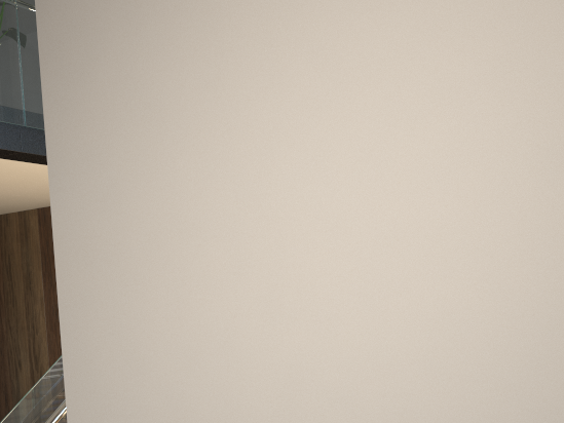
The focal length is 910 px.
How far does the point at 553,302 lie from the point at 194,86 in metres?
0.26

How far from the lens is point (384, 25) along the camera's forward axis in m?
0.54

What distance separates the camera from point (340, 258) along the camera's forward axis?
0.54m

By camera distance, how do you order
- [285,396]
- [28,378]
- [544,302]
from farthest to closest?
1. [28,378]
2. [285,396]
3. [544,302]

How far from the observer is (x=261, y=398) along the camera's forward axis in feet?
1.84

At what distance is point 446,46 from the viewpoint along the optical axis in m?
0.52

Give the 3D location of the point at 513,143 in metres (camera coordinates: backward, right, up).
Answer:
(-0.50, 0.12, 0.04)

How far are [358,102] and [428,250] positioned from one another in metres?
0.10

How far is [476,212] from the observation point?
0.51m

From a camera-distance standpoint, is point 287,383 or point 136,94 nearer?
point 287,383

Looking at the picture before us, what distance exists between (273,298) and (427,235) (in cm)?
10

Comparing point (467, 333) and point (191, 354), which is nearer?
point (467, 333)

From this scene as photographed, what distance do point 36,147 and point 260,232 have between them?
22.4ft

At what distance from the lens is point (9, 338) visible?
10.5 metres

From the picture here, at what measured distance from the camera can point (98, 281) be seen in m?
0.62

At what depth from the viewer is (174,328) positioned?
594 millimetres

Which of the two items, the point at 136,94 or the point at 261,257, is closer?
the point at 261,257

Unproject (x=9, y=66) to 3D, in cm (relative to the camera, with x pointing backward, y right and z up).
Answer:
(-686, -206, 110)

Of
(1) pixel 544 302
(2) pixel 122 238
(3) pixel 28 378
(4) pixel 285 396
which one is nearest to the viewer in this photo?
(1) pixel 544 302

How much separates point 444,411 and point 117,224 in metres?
0.25

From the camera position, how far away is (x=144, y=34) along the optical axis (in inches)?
24.3

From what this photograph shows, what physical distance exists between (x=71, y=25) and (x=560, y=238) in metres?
0.36

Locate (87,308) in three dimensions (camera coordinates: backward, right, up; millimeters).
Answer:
(-627, -136, -68)
